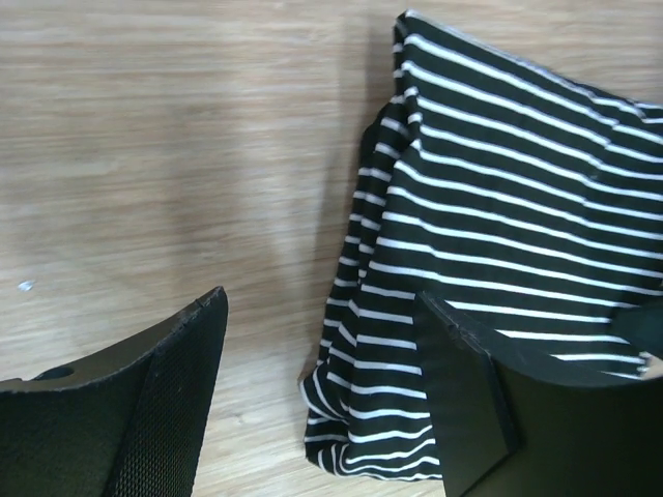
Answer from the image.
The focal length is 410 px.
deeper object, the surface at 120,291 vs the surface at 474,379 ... The surface at 120,291
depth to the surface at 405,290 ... 160 mm
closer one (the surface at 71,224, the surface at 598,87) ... The surface at 71,224
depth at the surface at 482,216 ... 178 mm
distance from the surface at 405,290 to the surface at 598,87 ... 161 mm
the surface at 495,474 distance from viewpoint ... 81 mm
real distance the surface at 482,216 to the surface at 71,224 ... 163 mm
